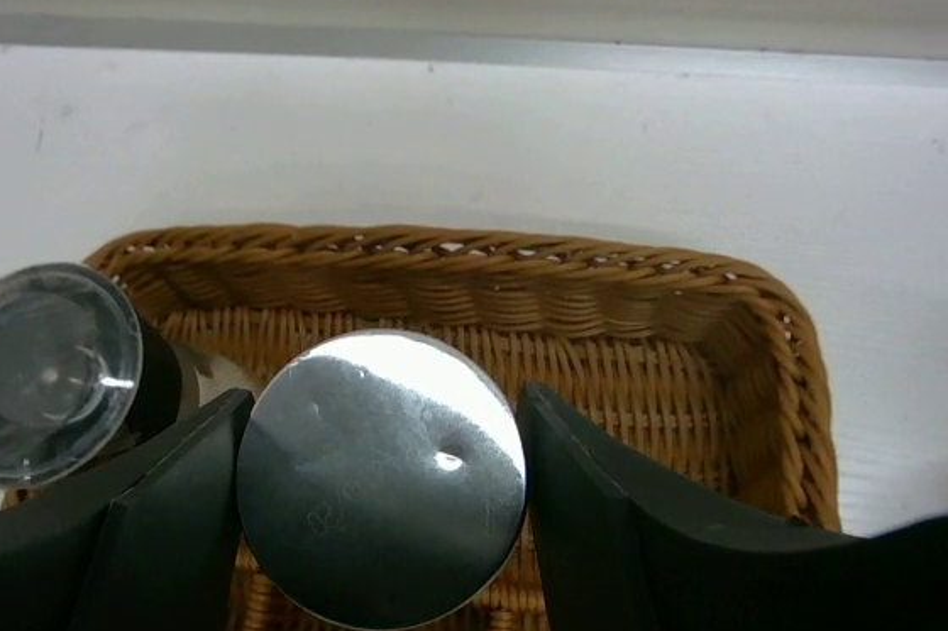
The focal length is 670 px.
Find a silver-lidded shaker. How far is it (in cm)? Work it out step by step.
Location: (381, 488)
Opposite edges: (237, 481), (525, 481)
Span in the image = 525 - 237 = 288 px
Physical span: about 5.3 cm
Depth = focal length * physical span / span in the image = 670 * 5.3 / 288 = 12.3 cm
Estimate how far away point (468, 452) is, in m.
0.119
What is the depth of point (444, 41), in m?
0.374
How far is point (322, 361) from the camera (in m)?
0.127
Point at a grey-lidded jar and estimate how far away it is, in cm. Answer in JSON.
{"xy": [34, 373], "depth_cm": 17.7}
